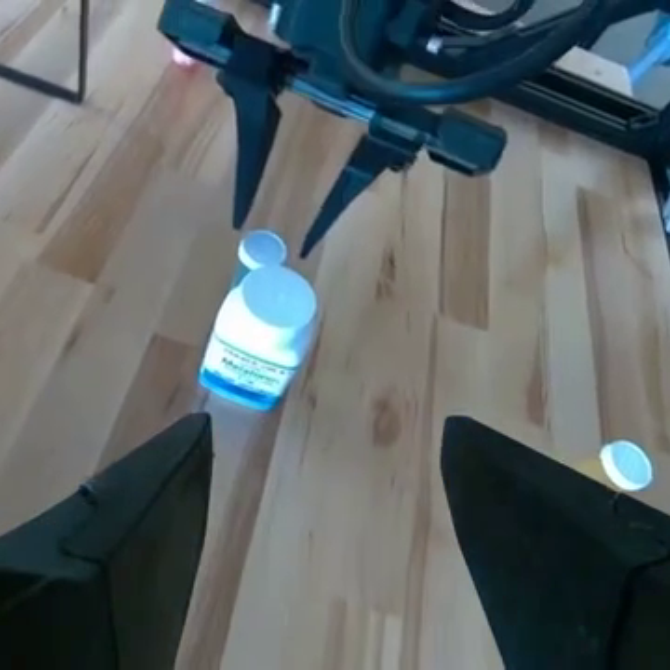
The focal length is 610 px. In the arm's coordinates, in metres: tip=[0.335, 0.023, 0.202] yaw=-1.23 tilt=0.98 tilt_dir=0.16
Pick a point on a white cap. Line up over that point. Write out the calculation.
White cap: pixel (624, 456)
Going straight down, the gripper lands at: (185, 635)
Error right in the picture ≈ 0.228 m
Error up in the picture ≈ 0.089 m
Picture right, in the arm's axes = (cos(yaw), sin(yaw)) = (cos(-1.23), sin(-1.23)) = (0.334, -0.942)
Picture up, in the arm's axes = (-sin(yaw), cos(yaw)) = (0.942, 0.334)
Move = error right * picture right + error up * picture up = 0.228 * (0.334, -0.942) + 0.089 * (0.942, 0.334) = (0.160, -0.185) m
Target = tip + move = (0.335, 0.023) + (0.160, -0.185) = (0.495, -0.162) m
Length of the move = sqrt(0.160^2 + (-0.185)^2) = 0.245 m
Lined up already (within 0.02 m)? 0.245 >= 0.02, so no
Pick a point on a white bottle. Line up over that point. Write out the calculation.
White bottle: pixel (265, 326)
Going straight down, the gripper lands at: (185, 635)
Error right in the picture ≈ 0.016 m
Error up in the picture ≈ 0.123 m
Picture right, in the arm's axes = (cos(yaw), sin(yaw)) = (cos(-1.23), sin(-1.23)) = (0.334, -0.942)
Picture up, in the arm's axes = (-sin(yaw), cos(yaw)) = (0.942, 0.334)
Move = error right * picture right + error up * picture up = 0.016 * (0.334, -0.942) + 0.123 * (0.942, 0.334) = (0.121, 0.026) m
Target = tip + move = (0.335, 0.023) + (0.121, 0.026) = (0.456, 0.049) m
Length of the move = sqrt(0.121^2 + 0.026^2) = 0.124 m
Lined up already (within 0.02 m)? 0.124 >= 0.02, so no
